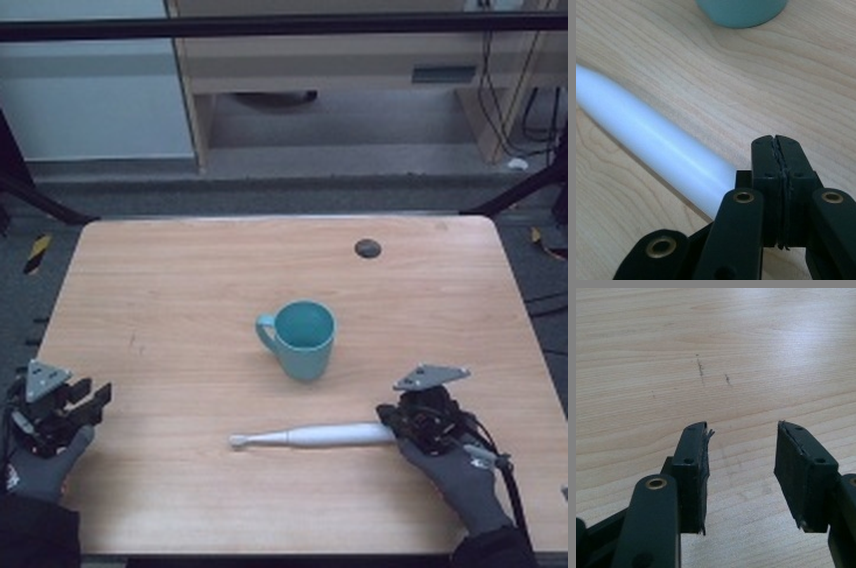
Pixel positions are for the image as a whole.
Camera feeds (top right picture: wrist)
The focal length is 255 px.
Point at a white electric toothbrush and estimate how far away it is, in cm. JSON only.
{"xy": [639, 134], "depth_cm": 13.5}
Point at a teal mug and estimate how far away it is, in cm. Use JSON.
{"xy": [741, 12], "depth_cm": 16.7}
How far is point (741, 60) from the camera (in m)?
0.167
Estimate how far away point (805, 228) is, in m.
0.078
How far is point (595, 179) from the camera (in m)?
0.139
